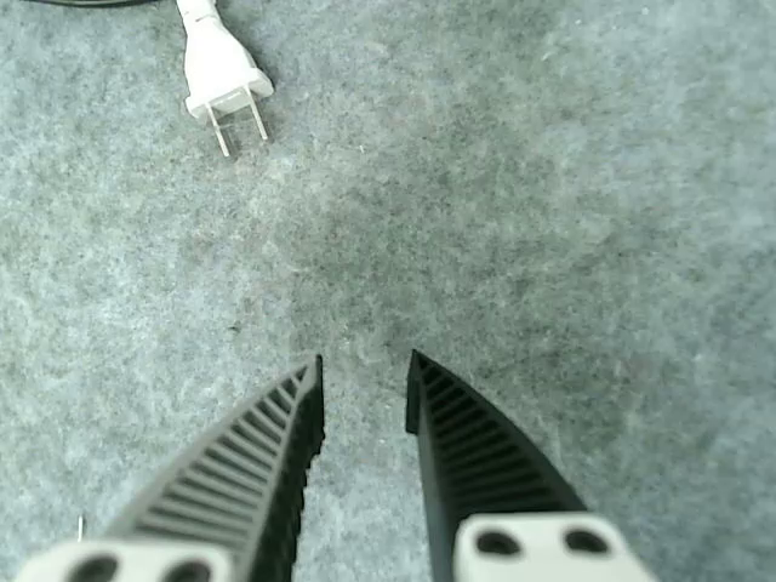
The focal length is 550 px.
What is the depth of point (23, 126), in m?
0.148
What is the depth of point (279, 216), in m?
0.135
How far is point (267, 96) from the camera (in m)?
0.136
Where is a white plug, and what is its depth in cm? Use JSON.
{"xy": [224, 78], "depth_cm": 13.0}
